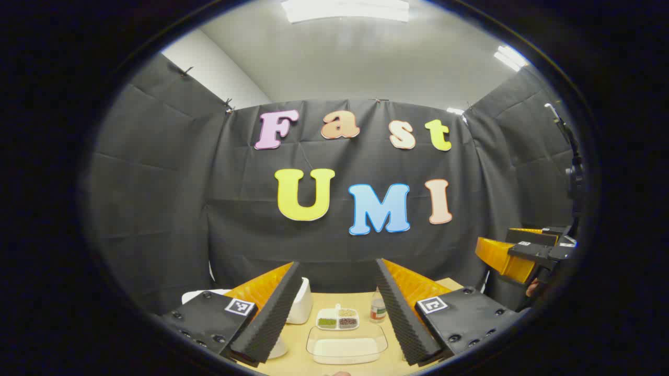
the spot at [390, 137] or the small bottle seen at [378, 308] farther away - The spot at [390, 137]
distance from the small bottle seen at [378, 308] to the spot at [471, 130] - 1.274 m
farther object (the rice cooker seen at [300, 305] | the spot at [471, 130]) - The spot at [471, 130]
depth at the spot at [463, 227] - 0.821 m
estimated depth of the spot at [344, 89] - 2.273 m
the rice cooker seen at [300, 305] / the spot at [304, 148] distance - 0.968 m
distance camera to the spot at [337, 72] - 1.883 m
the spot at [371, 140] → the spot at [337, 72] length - 1.865 m
